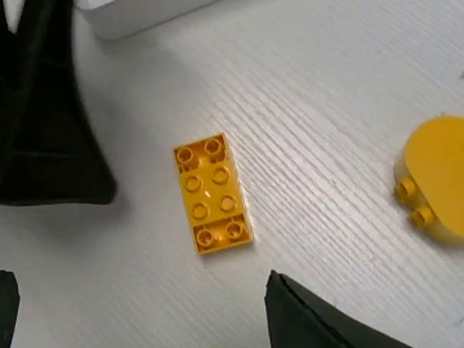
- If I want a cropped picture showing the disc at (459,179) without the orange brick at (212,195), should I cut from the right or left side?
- left
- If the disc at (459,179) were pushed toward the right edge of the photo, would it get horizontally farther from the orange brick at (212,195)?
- yes
